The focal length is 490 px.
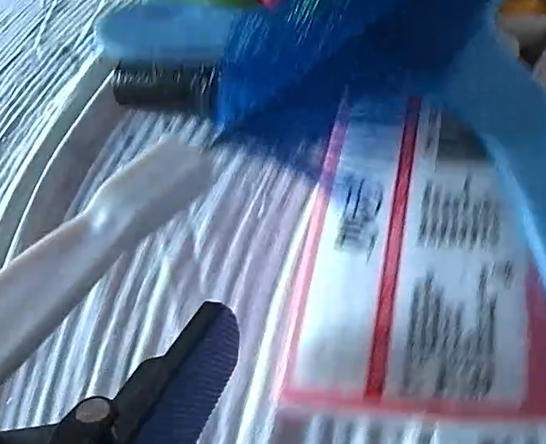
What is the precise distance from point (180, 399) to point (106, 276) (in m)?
0.133

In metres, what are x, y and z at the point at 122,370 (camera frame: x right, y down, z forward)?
(-0.064, 0.060, 0.187)

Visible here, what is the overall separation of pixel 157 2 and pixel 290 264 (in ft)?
0.443

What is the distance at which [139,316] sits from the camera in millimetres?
198

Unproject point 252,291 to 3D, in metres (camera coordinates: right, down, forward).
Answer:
(-0.009, 0.028, 0.195)

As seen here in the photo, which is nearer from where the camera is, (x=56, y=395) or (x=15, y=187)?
(x=56, y=395)

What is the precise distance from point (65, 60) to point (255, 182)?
181 mm

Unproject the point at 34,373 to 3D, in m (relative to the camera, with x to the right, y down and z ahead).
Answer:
(-0.111, 0.068, 0.194)

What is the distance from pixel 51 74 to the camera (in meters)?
0.296

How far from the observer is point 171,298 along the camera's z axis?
0.200m

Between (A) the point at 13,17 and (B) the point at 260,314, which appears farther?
(A) the point at 13,17

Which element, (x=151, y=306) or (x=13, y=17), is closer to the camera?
(x=151, y=306)

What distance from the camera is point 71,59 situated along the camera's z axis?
0.984 feet

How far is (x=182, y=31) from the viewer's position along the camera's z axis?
197 mm

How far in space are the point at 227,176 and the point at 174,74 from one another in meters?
0.058

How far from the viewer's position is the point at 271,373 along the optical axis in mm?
177

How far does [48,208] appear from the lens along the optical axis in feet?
0.779

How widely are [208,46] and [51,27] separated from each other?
0.717 ft

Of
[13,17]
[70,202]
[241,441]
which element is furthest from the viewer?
[13,17]

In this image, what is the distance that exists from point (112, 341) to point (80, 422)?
0.122 meters

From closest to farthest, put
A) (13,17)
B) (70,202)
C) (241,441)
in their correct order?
(241,441)
(70,202)
(13,17)

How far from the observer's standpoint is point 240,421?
0.170 meters

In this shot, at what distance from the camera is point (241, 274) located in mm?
200
